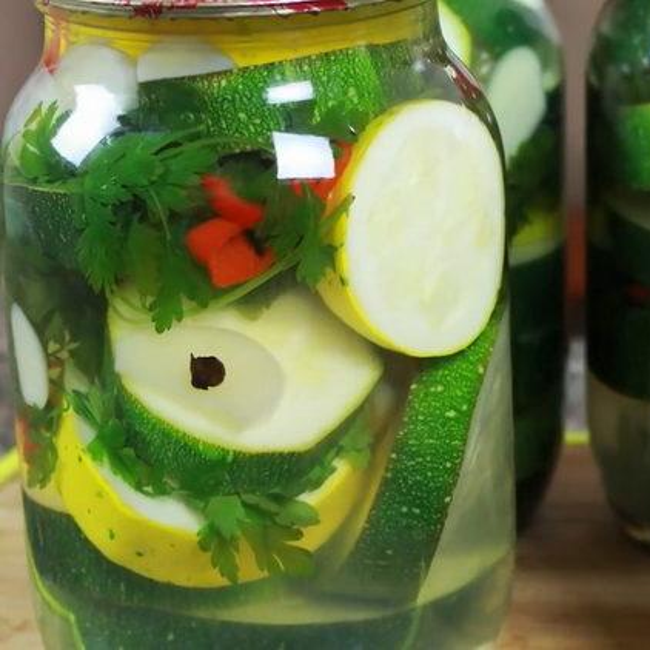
* **estimated depth of the parsley sprig at (164, 210):** 41.5 cm
* **the point at (319, 355) depth estimate:** 42.5 cm
* **the point at (416, 513) depth estimate:** 44.6 cm
* **the point at (59, 291) distance from lens:** 43.5 cm
* **estimated 3D distance, the point at (59, 291) to the parsley sprig at (164, 210):** 3.4 cm
* **the point at (310, 316) observed depth:** 42.3 cm
